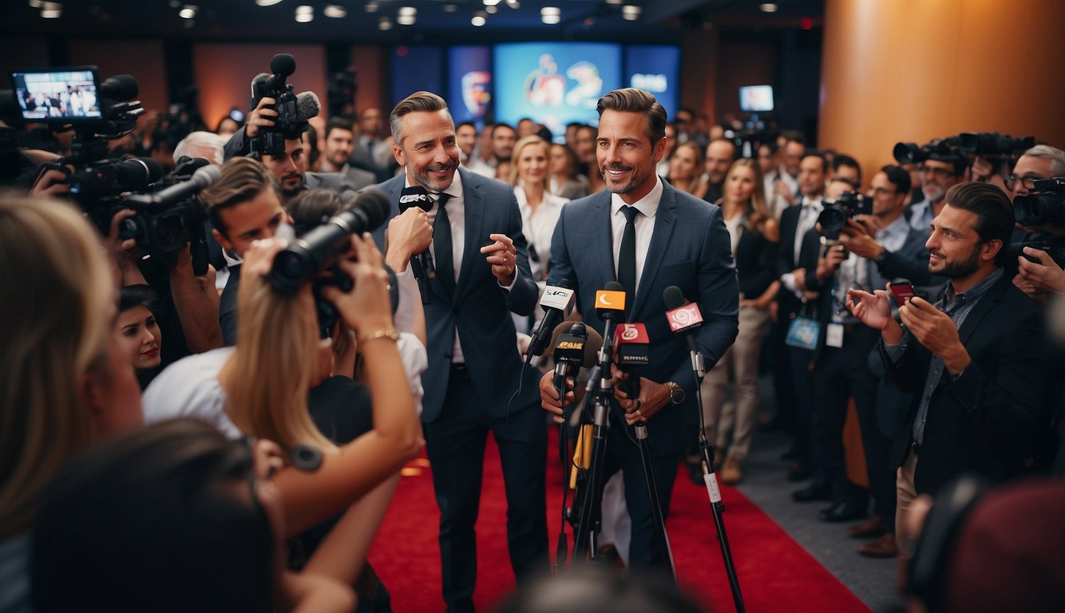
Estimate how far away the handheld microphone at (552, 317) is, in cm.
219.3
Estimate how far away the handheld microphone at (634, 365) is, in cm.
217.4
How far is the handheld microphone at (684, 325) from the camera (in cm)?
224.0
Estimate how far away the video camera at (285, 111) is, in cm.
269.3
